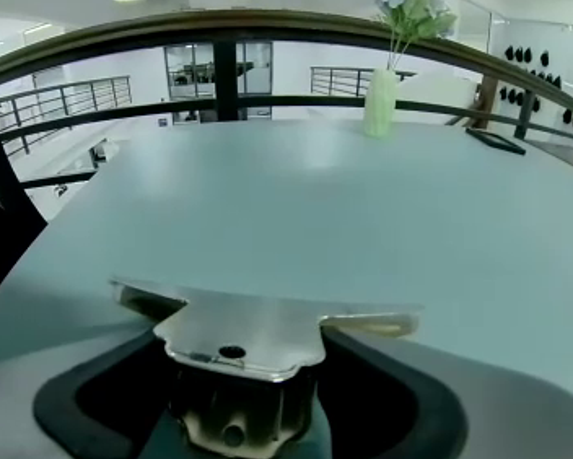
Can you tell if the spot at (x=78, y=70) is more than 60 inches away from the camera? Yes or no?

yes

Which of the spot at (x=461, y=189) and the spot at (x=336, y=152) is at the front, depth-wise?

The closer one is the spot at (x=461, y=189).

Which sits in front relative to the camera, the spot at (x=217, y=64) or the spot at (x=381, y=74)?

That's the spot at (x=381, y=74).

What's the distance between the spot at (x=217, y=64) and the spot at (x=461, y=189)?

Roughly 23.4 inches in a straight line.

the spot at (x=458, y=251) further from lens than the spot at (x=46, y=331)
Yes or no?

yes

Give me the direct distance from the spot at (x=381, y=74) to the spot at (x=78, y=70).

I'd say 229.0 inches.

